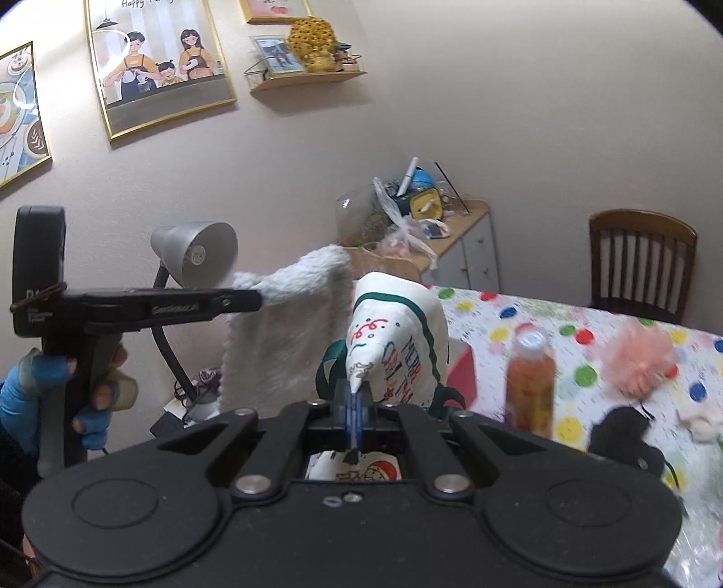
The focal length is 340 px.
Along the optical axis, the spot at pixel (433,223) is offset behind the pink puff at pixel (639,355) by 72.8 centimetres.
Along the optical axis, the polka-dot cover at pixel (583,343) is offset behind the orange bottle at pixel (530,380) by 18.6 centimetres.
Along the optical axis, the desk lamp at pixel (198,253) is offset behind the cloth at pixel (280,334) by 25.7 centimetres.
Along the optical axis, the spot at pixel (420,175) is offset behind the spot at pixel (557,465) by 122.1 centimetres.
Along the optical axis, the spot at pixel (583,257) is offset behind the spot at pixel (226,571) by 104.4 centimetres.
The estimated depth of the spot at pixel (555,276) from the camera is 120.9 centimetres.
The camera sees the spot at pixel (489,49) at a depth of 87.7 centimetres.
